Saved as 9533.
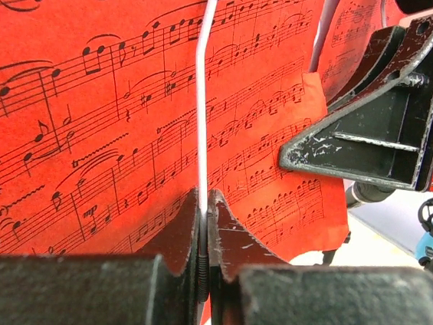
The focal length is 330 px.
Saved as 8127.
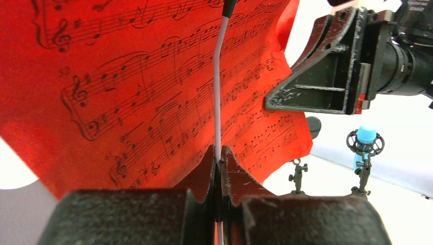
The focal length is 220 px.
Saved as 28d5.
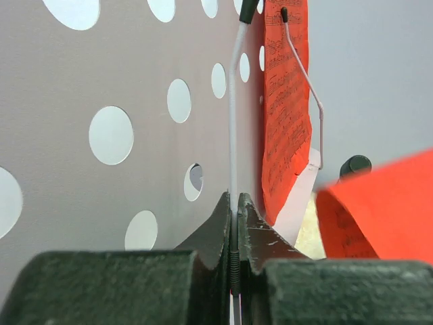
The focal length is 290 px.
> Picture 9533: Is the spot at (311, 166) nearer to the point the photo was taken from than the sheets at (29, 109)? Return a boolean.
False
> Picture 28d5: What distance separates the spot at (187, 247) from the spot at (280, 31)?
242 mm
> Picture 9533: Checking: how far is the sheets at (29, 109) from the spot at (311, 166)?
149 mm
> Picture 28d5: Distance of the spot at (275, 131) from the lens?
280 mm
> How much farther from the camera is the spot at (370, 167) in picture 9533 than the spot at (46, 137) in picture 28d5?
102 mm
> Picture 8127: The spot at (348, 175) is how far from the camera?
822 mm
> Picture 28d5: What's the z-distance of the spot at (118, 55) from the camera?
124 mm
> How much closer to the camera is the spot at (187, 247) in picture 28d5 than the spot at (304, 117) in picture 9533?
113 mm
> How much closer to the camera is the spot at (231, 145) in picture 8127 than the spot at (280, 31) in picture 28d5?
66 mm
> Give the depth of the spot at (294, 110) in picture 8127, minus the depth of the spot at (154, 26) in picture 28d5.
73 mm
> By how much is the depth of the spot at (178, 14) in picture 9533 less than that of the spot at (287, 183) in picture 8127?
680 mm
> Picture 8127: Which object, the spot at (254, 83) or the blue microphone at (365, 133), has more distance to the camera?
The blue microphone at (365, 133)
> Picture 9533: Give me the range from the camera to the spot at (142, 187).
137 mm
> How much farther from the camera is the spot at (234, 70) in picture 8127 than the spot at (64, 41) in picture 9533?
93 mm
